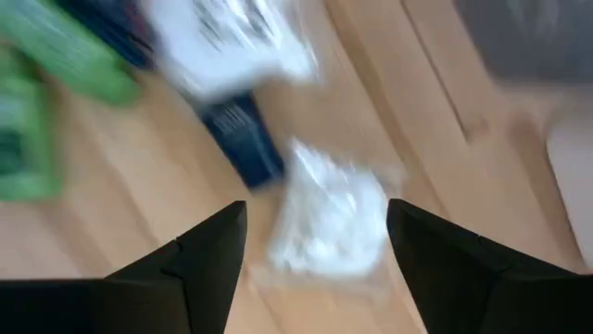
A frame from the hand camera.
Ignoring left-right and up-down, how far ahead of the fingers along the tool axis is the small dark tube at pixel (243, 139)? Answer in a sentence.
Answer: The forward offset of the small dark tube at pixel (243, 139) from the gripper's fingertips along the approach axis is 0.084 metres.
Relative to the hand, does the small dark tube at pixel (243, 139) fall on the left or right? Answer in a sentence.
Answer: To grasp the small dark tube at pixel (243, 139), the jaws have to slide left.
